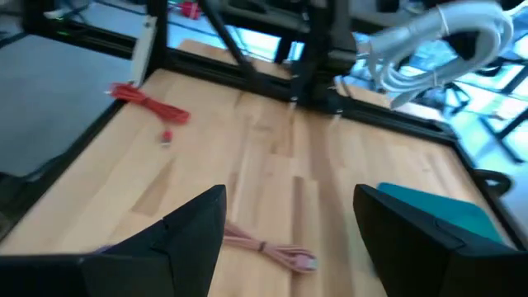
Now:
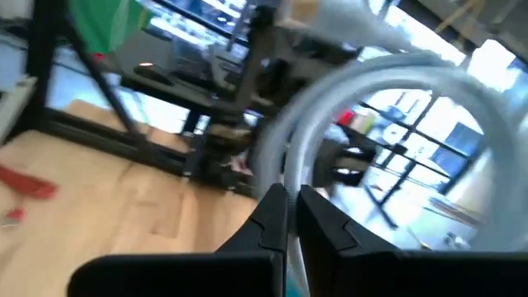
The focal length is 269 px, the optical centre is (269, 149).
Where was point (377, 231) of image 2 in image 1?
[495, 167]
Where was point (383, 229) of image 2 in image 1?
[503, 165]
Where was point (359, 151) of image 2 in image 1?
moved
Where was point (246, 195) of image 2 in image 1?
[354, 119]
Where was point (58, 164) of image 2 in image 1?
[185, 96]
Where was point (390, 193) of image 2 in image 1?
[516, 123]
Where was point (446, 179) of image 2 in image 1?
out of view
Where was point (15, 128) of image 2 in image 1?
[148, 67]
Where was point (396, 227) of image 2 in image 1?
[521, 162]
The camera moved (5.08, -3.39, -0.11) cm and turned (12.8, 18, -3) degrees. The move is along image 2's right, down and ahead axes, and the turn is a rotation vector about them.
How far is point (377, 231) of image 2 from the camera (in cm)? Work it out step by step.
Match in image 1: (495, 167)
Lens distortion: small
Corrected for the turn = (495, 167) rotated by (-12.8, -18, 3) degrees = (381, 229)
Disparity in x = 381 - 377 = 4 px, too small to triangulate
Depth ≈ 268.5 cm
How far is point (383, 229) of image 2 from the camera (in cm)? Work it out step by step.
Match in image 1: (503, 165)
Lens distortion: small
Corrected for the turn = (503, 165) rotated by (-12.8, -18, 3) degrees = (387, 227)
Disparity in x = 387 - 383 = 4 px, too small to triangulate
Depth ≈ 277.7 cm
